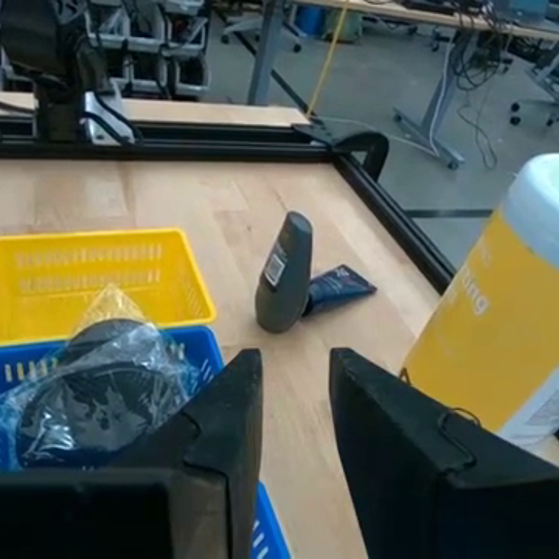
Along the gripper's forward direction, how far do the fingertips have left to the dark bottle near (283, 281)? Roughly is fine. Something like 0.28 m.
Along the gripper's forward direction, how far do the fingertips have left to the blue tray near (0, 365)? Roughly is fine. Something like 0.17 m.
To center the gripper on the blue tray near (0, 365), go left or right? left
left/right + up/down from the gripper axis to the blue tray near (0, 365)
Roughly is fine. You'd move 0.16 m left and 0.10 m down.
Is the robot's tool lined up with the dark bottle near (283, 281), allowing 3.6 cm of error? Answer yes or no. No
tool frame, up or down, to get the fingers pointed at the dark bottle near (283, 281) It's down in the gripper's frame.
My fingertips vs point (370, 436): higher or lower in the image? In the image, the fingertips appear higher than point (370, 436).
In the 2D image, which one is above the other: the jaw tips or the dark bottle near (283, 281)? In the 2D image, the dark bottle near (283, 281) is above the jaw tips.
